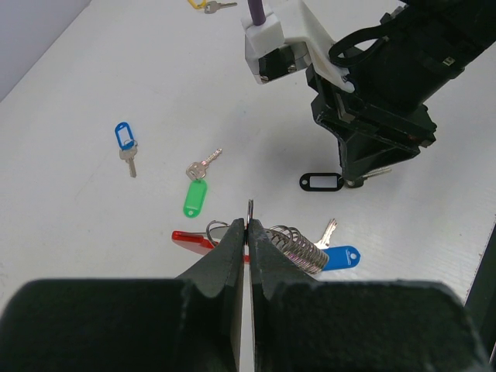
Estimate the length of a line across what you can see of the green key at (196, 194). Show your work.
True size ≈ 4.7 cm
Edges: (189, 217), (201, 179)
Size in pixels = √((201 − 189)² + (217 − 179)²) = 40 px
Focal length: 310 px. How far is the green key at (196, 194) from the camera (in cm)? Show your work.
Distance = focal length × true size / size in pixels = 310 × 4.7 / 40 = 36.4 cm
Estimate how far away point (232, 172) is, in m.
0.369
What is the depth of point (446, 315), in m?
0.031
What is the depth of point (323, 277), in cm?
30.5
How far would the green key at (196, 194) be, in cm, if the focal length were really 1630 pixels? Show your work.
Distance = focal length × true size / size in pixels = 1630 × 4.7 / 40 = 191.5 cm
